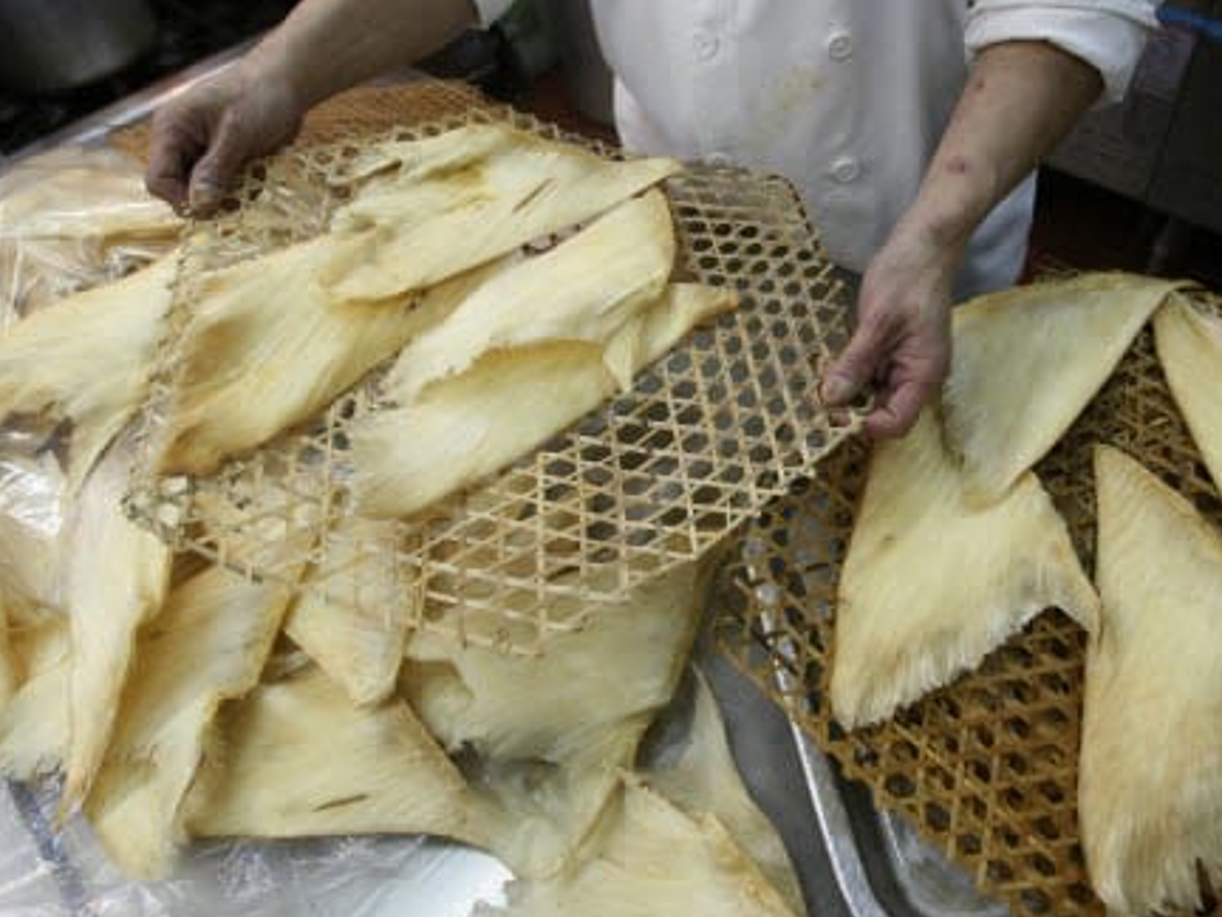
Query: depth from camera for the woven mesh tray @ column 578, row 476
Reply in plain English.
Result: I'd estimate 22.8 inches.
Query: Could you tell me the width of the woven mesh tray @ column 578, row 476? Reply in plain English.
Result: I'd estimate 14.7 inches.
